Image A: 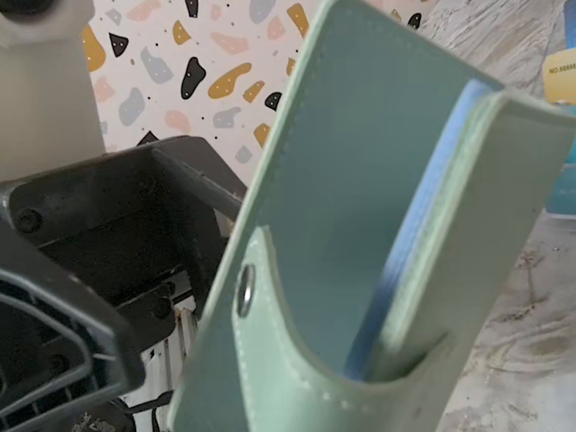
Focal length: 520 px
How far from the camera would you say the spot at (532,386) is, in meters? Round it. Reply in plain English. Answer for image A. That's 0.26 m.
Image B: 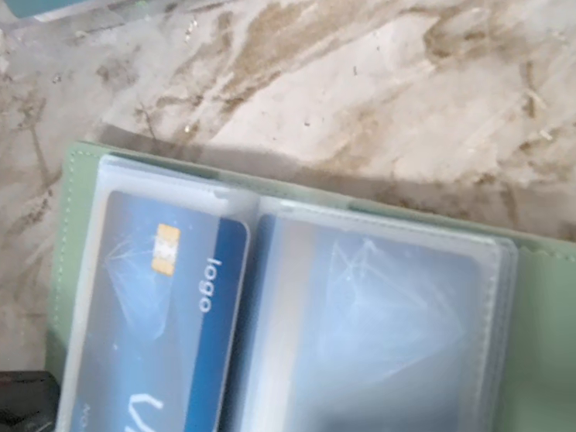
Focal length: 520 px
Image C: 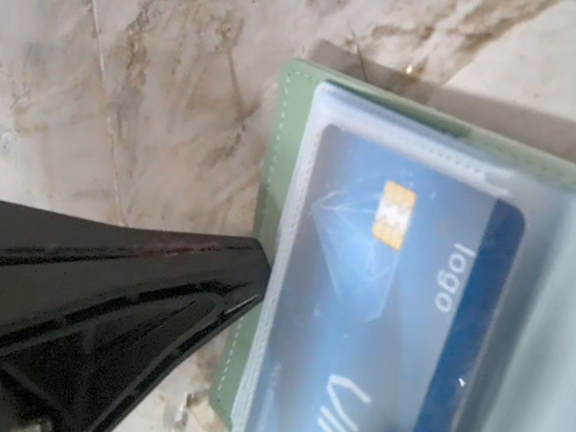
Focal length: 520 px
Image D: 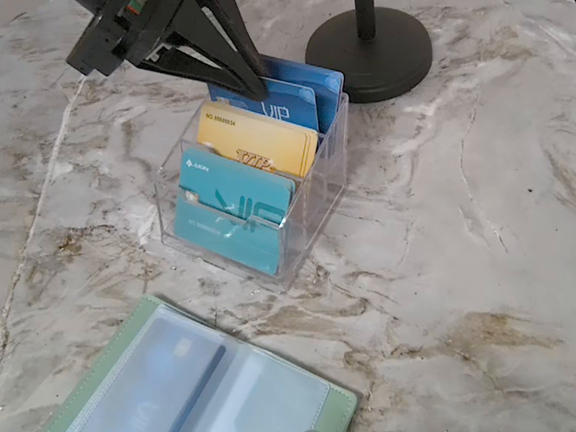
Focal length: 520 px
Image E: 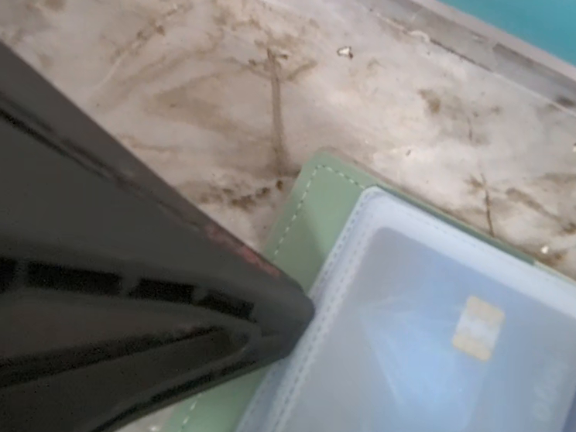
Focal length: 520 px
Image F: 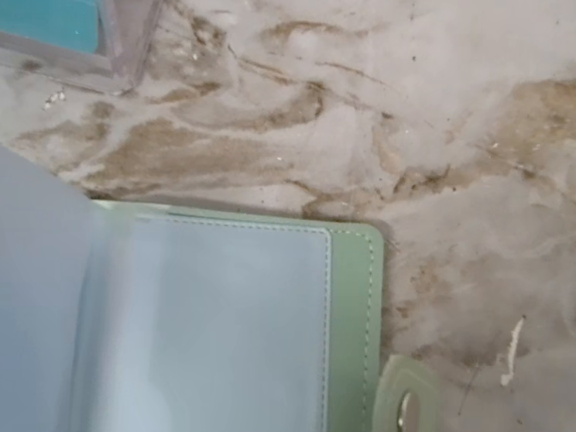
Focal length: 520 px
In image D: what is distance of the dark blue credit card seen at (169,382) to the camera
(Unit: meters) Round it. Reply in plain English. It's 0.31 m away.
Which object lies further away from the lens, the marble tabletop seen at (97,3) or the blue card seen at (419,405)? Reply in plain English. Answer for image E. Probably the marble tabletop.
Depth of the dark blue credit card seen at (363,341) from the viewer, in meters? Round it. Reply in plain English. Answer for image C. Its depth is about 0.10 m.
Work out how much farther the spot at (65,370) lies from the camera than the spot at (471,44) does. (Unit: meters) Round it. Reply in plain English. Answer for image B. 0.06 m, approximately.
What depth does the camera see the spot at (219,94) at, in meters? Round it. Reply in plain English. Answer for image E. About 0.14 m from the camera.
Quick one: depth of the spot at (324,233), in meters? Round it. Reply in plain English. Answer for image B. 0.11 m, roughly.
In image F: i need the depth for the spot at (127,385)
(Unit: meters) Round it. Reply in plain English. The camera is 0.13 m from the spot at (127,385).
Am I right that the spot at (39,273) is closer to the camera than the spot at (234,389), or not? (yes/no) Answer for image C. yes
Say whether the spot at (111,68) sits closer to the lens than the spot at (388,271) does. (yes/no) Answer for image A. no
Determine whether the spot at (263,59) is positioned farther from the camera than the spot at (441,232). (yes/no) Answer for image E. yes
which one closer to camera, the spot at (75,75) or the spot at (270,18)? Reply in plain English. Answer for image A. It looks like the spot at (75,75) is nearer.
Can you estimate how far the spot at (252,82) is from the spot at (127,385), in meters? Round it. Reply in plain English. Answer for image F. About 0.08 m apart.
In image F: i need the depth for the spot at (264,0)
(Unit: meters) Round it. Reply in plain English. The spot at (264,0) sits about 0.16 m away.
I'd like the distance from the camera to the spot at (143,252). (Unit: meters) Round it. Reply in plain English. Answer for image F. It's about 0.14 m away.
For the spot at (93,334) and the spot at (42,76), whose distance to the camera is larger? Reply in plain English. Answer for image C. I'd go with the spot at (42,76).
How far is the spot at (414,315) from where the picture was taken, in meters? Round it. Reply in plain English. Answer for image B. I'd say 0.09 m.
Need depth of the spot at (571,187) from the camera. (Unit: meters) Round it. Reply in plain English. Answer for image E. Close to 0.12 m.
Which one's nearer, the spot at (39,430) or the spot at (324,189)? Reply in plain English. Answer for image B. The spot at (324,189) is closer to the camera.
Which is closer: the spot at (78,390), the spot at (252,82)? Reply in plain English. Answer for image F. I'd say the spot at (78,390).
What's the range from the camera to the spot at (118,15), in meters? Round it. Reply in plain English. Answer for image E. Around 0.15 m.
